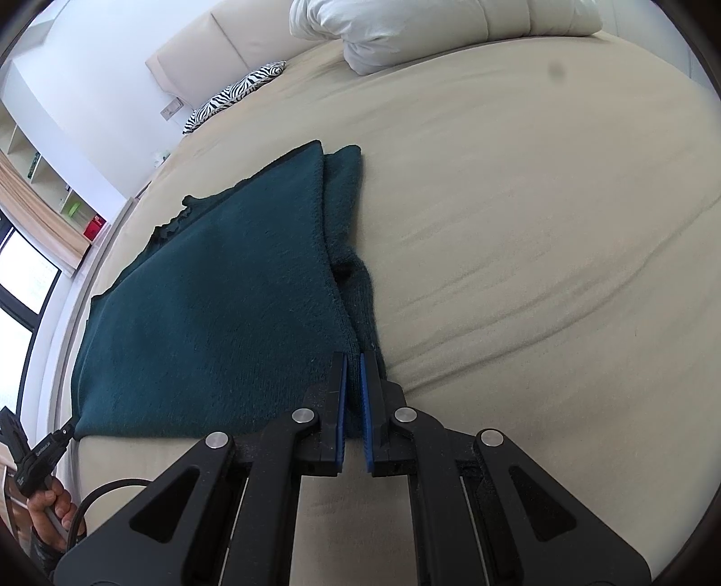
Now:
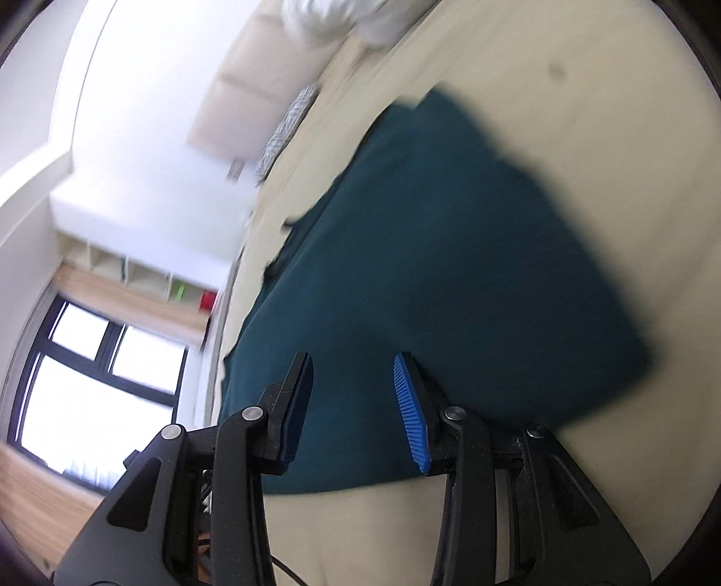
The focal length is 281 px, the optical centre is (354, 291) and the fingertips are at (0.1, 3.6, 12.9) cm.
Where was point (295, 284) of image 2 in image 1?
[175, 261]
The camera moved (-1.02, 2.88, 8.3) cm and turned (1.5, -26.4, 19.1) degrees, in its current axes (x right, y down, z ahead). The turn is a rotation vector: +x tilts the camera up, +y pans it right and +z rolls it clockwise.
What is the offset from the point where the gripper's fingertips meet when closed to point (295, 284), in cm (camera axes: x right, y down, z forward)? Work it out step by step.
In image 1: (175, 261)
Lens distortion: too large to triangulate
Depth ≈ 27.4 cm
Right of the camera = (x − centre x) × depth ÷ focal length = (295 − 354) × 27.4 ÷ 281 = -5.8 cm
Down from the camera = (y − centre y) × depth ÷ focal length = (284 − 291) × 27.4 ÷ 281 = -0.7 cm
From the fingertips = (right, down, depth) − fingertips = (-5.8, -0.7, 27.4) − (0.1, 3.6, 12.9) = (-5.9, -4.3, 14.5) cm
Would the fingertips close on that exact spot? no
